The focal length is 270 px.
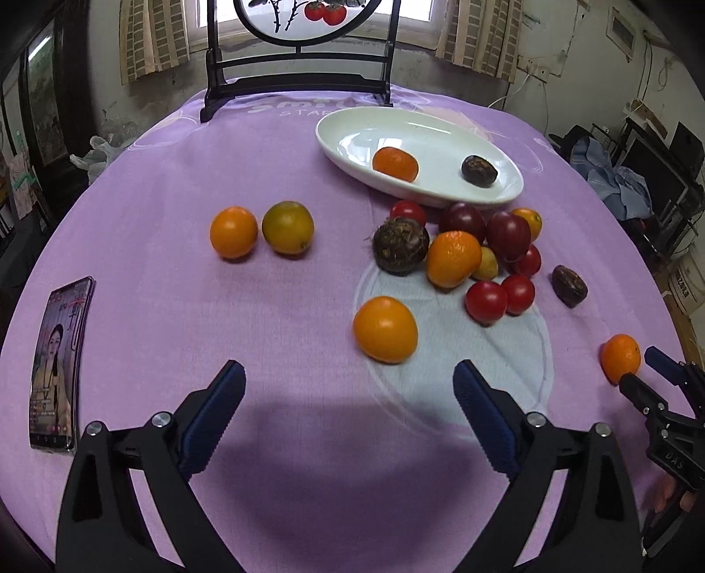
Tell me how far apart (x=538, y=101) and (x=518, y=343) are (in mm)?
1388

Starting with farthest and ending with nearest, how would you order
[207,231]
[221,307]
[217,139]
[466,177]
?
[217,139] → [466,177] → [207,231] → [221,307]

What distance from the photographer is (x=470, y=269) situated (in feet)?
0.563

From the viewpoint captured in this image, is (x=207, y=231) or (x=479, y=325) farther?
(x=207, y=231)

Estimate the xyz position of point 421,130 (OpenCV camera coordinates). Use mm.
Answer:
(109, -241, 346)

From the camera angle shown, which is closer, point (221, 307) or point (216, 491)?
point (216, 491)

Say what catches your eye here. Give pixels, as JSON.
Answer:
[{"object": "phone", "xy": [60, 366]}]

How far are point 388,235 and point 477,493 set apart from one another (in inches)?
7.10

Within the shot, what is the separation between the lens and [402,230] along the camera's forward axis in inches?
7.28

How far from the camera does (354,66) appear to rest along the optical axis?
32.30 inches

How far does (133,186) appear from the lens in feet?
0.798

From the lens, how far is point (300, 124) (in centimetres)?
34.2

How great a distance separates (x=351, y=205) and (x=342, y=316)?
11.5 cm

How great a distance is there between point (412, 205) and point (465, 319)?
0.327 ft

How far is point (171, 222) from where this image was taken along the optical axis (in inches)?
8.36

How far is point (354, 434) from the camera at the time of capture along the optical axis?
0.430ft

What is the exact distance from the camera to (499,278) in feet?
0.673

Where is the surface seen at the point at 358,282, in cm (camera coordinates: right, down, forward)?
(0.7, -0.5, 19.1)
